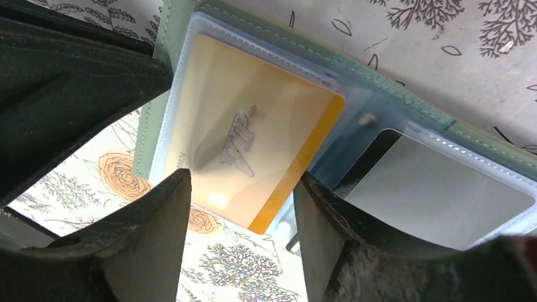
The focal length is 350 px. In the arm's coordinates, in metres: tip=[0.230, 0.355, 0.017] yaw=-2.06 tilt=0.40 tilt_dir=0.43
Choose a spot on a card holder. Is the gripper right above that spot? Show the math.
Card holder: pixel (167, 41)
Spot straight below the gripper: (241, 176)
Error right in the picture: about -0.029 m
Error up in the picture: about 0.055 m
Picture right, in the arm's axes = (cos(yaw), sin(yaw)) = (cos(-2.06), sin(-2.06)) = (-0.470, -0.883)
Picture up, in the arm's axes = (-sin(yaw), cos(yaw)) = (0.883, -0.470)
Move = error right * picture right + error up * picture up = -0.029 * (-0.470, -0.883) + 0.055 * (0.883, -0.470) = (0.062, 0.000) m
Target = tip + move = (0.230, 0.355) + (0.062, 0.000) = (0.292, 0.355) m
Length of the move = sqrt(0.062^2 + 0.000^2) = 0.062 m
Lined up (within 0.02 m)? 0.062 >= 0.02, so no
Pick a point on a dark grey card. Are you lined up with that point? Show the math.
Dark grey card: pixel (432, 194)
Spot straight below the gripper: (241, 176)
Error right in the picture: about 0.072 m
Error up in the picture: about 0.010 m (measured parallel to the ground, though from here the point appears below the landing spot)
Picture right, in the arm's axes = (cos(yaw), sin(yaw)) = (cos(-2.06), sin(-2.06)) = (-0.470, -0.883)
Picture up, in the arm's axes = (-sin(yaw), cos(yaw)) = (0.883, -0.470)
Move = error right * picture right + error up * picture up = 0.072 * (-0.470, -0.883) + 0.010 * (0.883, -0.470) = (-0.025, -0.068) m
Target = tip + move = (0.230, 0.355) + (-0.025, -0.068) = (0.205, 0.287) m
Length of the move = sqrt((-0.025)^2 + (-0.068)^2) = 0.072 m
Lined up (within 0.02 m)? 0.072 >= 0.02, so no
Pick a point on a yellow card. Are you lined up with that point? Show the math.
Yellow card: pixel (254, 130)
Spot straight below the gripper: (241, 176)
Error right in the picture: about 0.005 m
Error up in the picture: about 0.025 m
Picture right, in the arm's axes = (cos(yaw), sin(yaw)) = (cos(-2.06), sin(-2.06)) = (-0.470, -0.883)
Picture up, in the arm's axes = (-sin(yaw), cos(yaw)) = (0.883, -0.470)
Move = error right * picture right + error up * picture up = 0.005 * (-0.470, -0.883) + 0.025 * (0.883, -0.470) = (0.020, -0.016) m
Target = tip + move = (0.230, 0.355) + (0.020, -0.016) = (0.250, 0.339) m
Length of the move = sqrt(0.020^2 + (-0.016)^2) = 0.026 m
Lined up (within 0.02 m)? 0.026 >= 0.02, so no
